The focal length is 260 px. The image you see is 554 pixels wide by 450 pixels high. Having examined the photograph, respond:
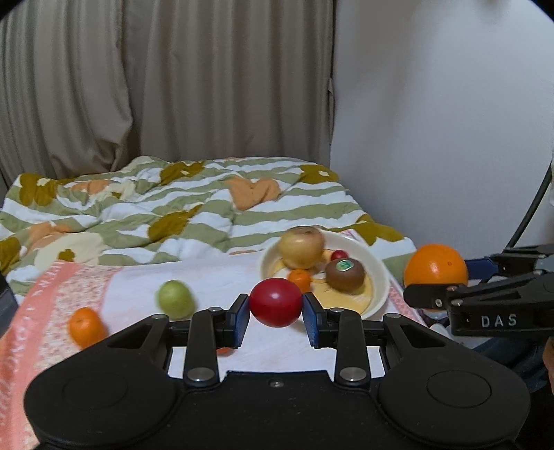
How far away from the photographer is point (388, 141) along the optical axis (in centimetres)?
93.4

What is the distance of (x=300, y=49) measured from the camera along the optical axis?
3.686ft

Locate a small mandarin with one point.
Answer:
(300, 279)

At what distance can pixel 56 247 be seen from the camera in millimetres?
626

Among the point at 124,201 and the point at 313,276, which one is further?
the point at 124,201

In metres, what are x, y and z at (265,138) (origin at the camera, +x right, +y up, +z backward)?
(-0.074, 0.608, -1.449)

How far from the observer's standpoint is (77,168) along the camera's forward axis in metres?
1.084

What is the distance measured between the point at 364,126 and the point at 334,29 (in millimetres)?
637

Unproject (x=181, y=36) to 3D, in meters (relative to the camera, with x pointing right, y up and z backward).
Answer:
(-0.491, 1.050, -0.949)

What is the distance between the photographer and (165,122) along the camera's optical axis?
122.0cm

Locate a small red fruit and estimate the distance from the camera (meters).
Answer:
[275, 302], 0.140 meters

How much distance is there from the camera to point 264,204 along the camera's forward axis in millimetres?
962

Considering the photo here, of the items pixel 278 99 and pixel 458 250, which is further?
pixel 278 99

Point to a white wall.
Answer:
(443, 121)

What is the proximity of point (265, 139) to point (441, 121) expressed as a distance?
3.386 ft

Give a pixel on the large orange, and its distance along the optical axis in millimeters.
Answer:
[436,269], 168 millimeters

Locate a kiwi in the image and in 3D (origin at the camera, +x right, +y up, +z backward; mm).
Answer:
[346, 273], at (99, -47, -363)

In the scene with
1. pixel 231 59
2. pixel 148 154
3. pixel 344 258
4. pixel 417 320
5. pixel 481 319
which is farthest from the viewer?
pixel 148 154

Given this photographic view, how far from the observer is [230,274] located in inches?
16.09

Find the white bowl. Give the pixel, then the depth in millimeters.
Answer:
[377, 277], 389 millimeters

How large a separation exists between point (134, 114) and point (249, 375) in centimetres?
147.2

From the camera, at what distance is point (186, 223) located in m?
0.783

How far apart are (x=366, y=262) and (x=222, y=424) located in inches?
16.17
